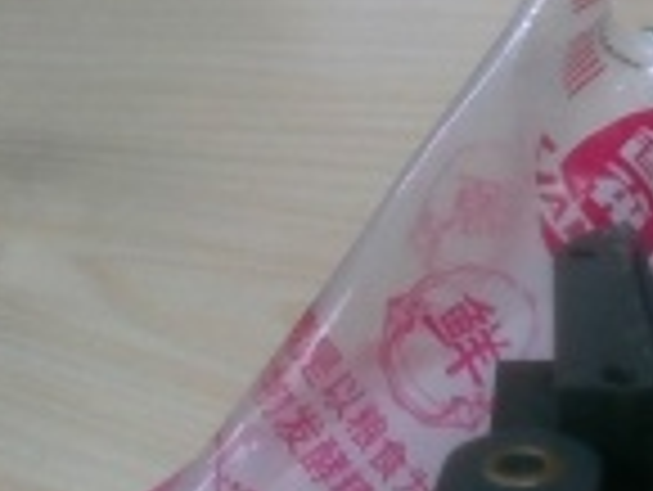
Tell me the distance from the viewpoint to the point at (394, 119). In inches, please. Approx. 12.7 in.
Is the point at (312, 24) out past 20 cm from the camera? Yes.
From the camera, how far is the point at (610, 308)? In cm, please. Approx. 8.6 cm.
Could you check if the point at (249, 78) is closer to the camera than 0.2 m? No.
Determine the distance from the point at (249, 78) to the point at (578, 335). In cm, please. Approx. 30.7 cm.
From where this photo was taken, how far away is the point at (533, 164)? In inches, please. Approx. 5.1 in.
